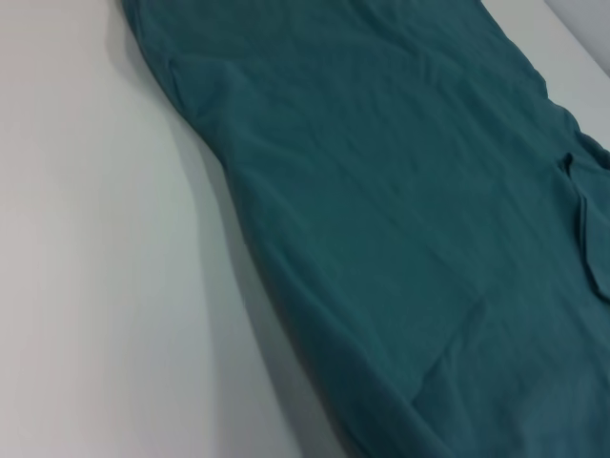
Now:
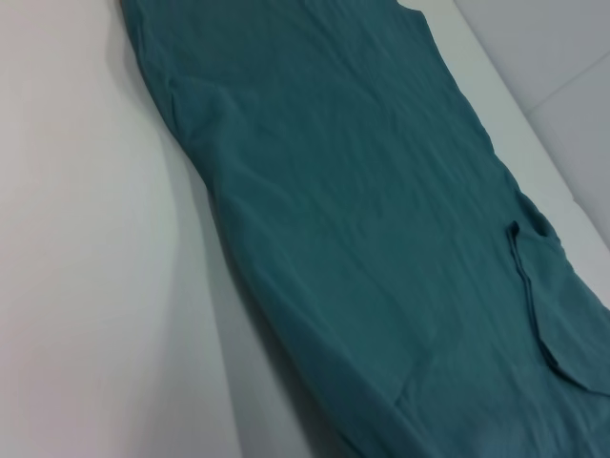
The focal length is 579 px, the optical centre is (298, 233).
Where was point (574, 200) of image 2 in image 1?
out of view
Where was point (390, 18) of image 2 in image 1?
out of view
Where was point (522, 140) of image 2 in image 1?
out of view
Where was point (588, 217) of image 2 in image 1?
out of view
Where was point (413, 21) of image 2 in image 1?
out of view
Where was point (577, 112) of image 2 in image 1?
out of view
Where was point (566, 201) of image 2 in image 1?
out of view
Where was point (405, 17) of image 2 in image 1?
out of view
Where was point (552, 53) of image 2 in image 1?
out of view
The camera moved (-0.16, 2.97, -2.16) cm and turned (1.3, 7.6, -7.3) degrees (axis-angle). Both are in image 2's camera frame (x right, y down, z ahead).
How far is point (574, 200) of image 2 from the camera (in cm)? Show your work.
Match in image 1: out of view, so can't triangulate
Depth by eye: about 92.0 cm
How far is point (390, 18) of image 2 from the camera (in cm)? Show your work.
Match in image 1: out of view, so can't triangulate
Depth by eye: about 72.1 cm
